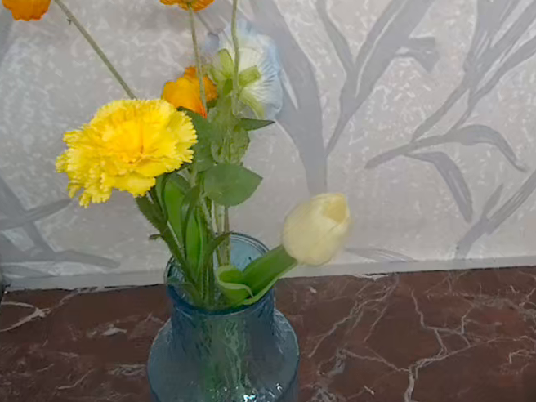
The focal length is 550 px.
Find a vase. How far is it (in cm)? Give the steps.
Position in the image: (225, 358)
Edges: (148, 384), (295, 386)
Span in pixels = √((295 − 148)² + (386 − 384)²) = 147 px
True span ≈ 11.2 cm
Distance from the camera = focal length × true span / span in pixels = 550 × 11.2 / 147 = 41.9 cm
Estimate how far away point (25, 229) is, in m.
0.63
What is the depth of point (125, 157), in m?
0.30
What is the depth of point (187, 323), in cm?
38.4
